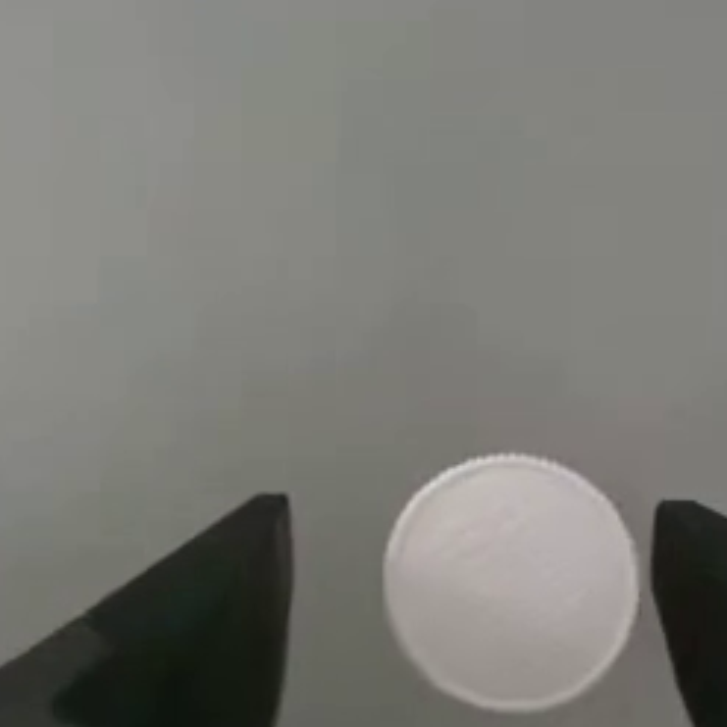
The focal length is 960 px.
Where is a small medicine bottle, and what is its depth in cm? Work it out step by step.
Pixel: (513, 581)
Edges: (384, 584), (640, 584)
Span in the image = 640 − 384 = 256 px
True span ≈ 2.5 cm
Depth = focal length × true span ÷ span in the image = 960 × 2.5 ÷ 256 = 9.4 cm
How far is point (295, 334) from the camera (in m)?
0.163
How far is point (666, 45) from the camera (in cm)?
16.2
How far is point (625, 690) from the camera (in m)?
0.153
